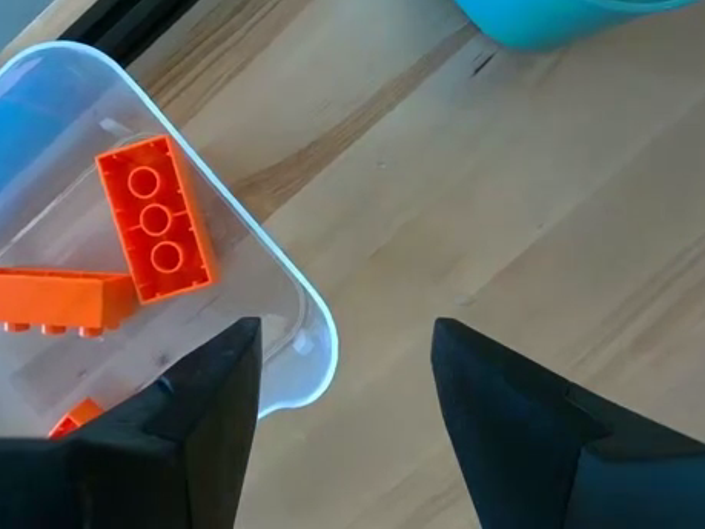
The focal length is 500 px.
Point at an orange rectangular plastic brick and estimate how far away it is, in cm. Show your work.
Pixel: (165, 242)
Endpoints: (134, 145), (181, 292)
Apparent size = √((181 - 134)² + (292 - 145)²) = 154 px
Physical size ≈ 6.4 cm
Distance from the camera = focal length × physical size / apparent size = 500 × 6.4 / 154 = 20.8 cm
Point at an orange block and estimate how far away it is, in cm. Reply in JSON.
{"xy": [16, 297], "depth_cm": 19.7}
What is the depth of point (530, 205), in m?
0.222
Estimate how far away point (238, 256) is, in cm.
22.9
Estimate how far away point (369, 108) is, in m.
0.223
